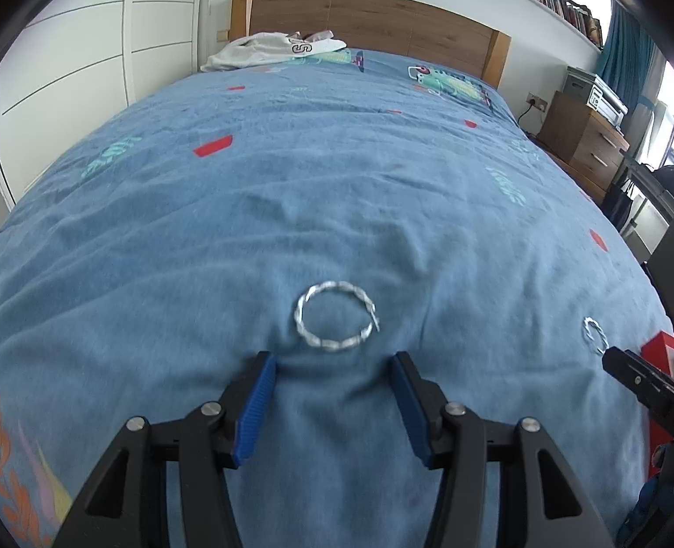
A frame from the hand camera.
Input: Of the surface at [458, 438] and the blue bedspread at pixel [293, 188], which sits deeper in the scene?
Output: blue bedspread at pixel [293, 188]
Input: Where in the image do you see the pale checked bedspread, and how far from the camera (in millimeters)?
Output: Not found
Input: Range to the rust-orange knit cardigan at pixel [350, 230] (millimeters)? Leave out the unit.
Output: No rust-orange knit cardigan visible
